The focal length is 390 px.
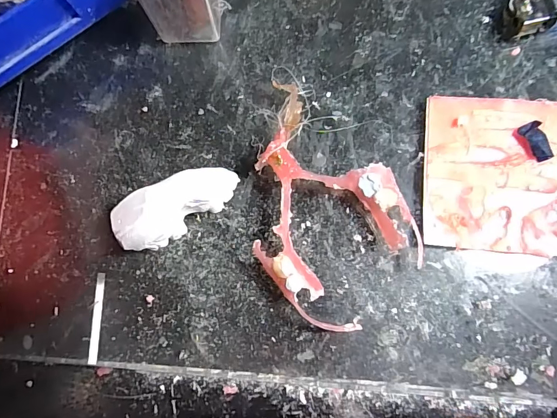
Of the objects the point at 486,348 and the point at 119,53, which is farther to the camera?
the point at 119,53

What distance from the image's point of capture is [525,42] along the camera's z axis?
0.204 meters

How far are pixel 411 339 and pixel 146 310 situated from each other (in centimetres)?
13.1

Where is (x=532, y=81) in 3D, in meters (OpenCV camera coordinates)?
(0.129, -0.065, 0.203)

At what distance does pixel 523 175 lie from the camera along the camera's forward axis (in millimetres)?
195

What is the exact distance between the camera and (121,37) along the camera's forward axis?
8.62 inches

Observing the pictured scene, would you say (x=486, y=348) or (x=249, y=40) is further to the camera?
(x=249, y=40)

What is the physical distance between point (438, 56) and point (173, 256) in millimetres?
173

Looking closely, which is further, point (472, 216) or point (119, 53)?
point (119, 53)

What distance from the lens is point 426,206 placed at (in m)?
0.195

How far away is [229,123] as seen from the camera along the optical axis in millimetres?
209

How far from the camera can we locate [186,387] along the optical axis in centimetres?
19.5

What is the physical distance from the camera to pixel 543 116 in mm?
195

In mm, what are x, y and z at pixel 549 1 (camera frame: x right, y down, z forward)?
(132, -101, 195)

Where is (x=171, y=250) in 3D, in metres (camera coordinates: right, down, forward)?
(-0.056, 0.022, 0.205)

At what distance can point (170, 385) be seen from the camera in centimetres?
19.5

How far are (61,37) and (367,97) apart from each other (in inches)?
6.20

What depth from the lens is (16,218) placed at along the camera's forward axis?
0.691ft

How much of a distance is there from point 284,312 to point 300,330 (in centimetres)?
1.2

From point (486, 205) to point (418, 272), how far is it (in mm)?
46

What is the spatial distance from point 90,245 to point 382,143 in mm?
161
